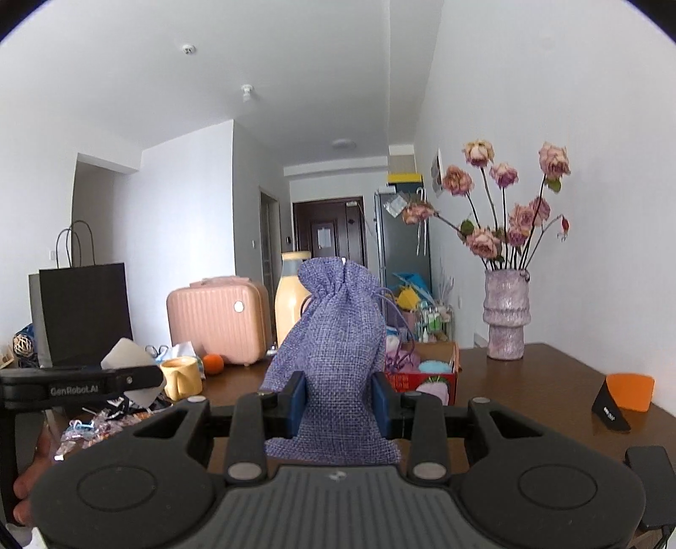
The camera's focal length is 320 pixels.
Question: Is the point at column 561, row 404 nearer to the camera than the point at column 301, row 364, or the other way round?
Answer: The point at column 301, row 364.

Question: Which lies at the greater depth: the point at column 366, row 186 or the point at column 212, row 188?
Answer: The point at column 366, row 186.

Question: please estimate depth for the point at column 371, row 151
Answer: 4.24 m.

